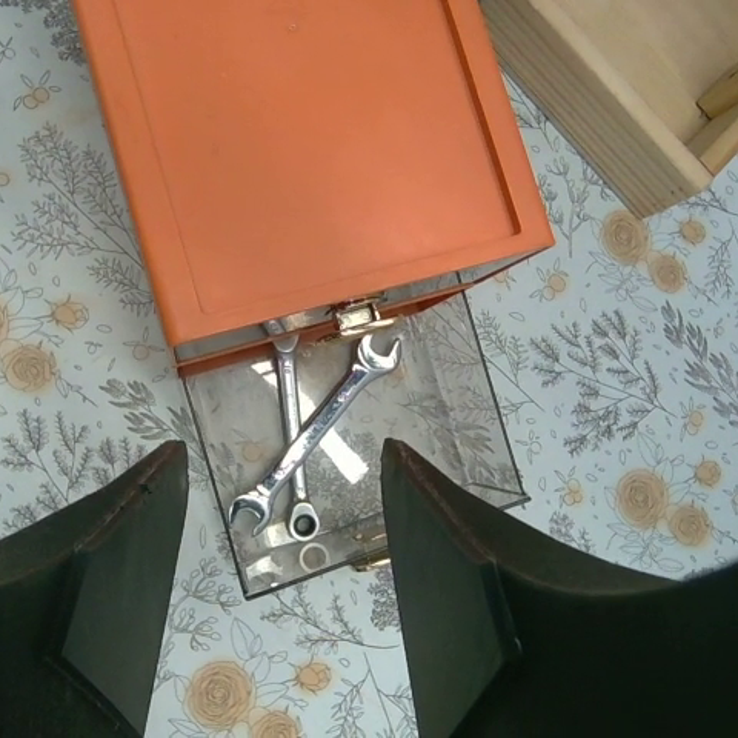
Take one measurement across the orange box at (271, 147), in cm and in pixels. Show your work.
Physical size ≈ 15.9 cm
Edge pixels: (125, 188), (502, 85)
Apparent size = √((502 − 125)² + (188 − 85)²) = 391 px
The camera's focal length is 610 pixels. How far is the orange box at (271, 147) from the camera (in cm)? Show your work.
Distance from the camera = focal length × physical size / apparent size = 610 × 15.9 / 391 = 24.8 cm
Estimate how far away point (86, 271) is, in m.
0.359
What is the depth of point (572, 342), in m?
0.408
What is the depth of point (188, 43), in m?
0.231
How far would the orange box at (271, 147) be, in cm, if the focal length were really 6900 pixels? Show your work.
Distance from the camera = focal length × physical size / apparent size = 6900 × 15.9 / 391 = 280.6 cm
